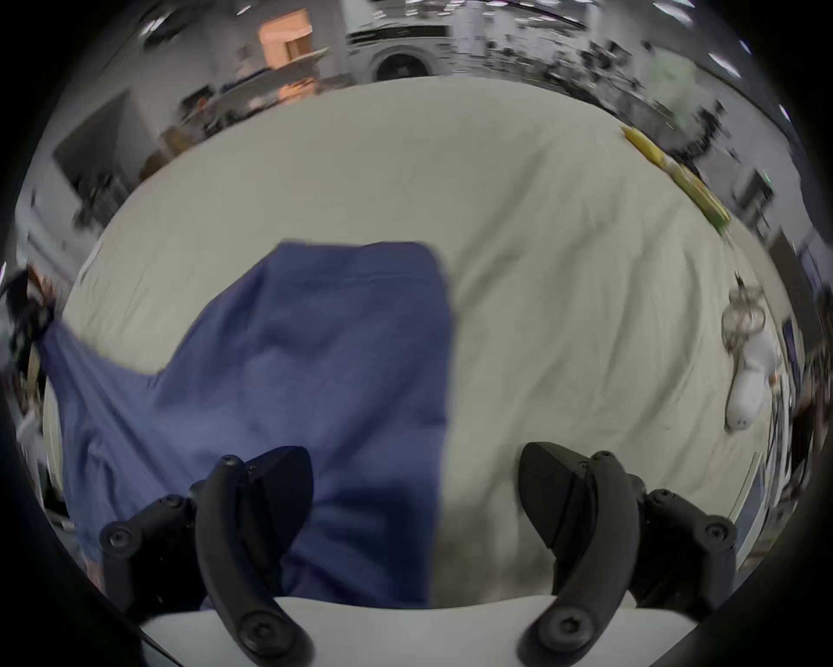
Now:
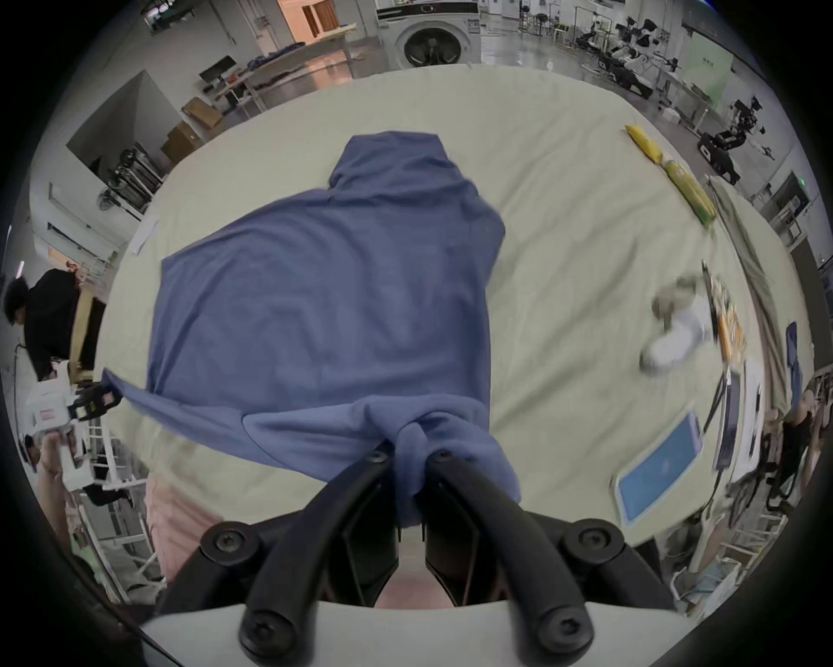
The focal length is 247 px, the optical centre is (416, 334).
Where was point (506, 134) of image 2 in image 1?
[501, 122]
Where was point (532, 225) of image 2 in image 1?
[573, 225]
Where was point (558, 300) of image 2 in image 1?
[641, 354]
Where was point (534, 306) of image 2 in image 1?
[610, 372]
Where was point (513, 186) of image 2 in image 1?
[528, 172]
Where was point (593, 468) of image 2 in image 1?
out of view
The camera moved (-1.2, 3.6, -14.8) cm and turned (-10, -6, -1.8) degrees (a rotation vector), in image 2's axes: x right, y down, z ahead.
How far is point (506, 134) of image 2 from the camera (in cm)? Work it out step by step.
Match in image 1: (501, 122)
Lens distortion: too large to triangulate
Estimated depth: about 31.8 cm
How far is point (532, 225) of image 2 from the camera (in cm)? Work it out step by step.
Match in image 1: (573, 225)
Lens distortion: too large to triangulate
Estimated depth: about 26.6 cm
